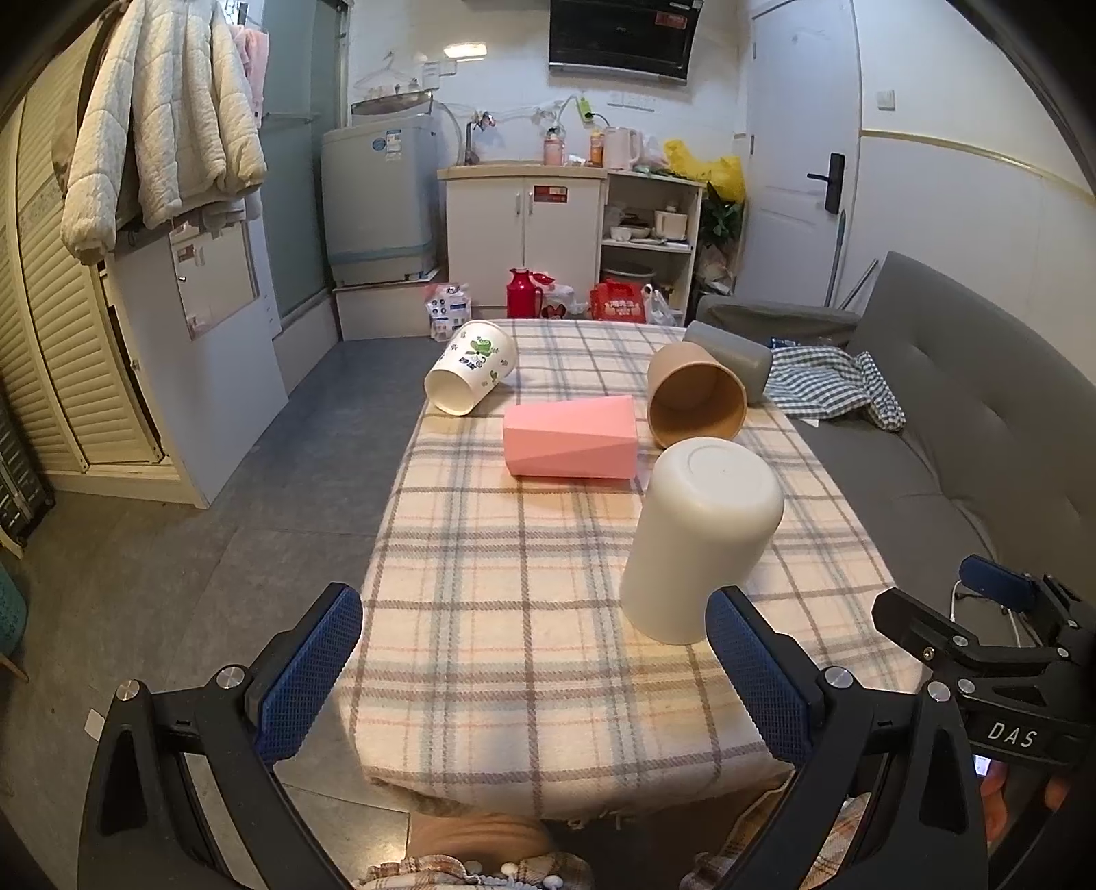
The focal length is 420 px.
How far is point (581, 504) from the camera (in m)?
0.313
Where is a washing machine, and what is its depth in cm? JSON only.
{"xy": [378, 165], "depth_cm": 138.2}
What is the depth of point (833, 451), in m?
0.723
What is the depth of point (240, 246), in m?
1.002
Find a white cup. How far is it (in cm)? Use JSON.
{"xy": [481, 353], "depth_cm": 38.8}
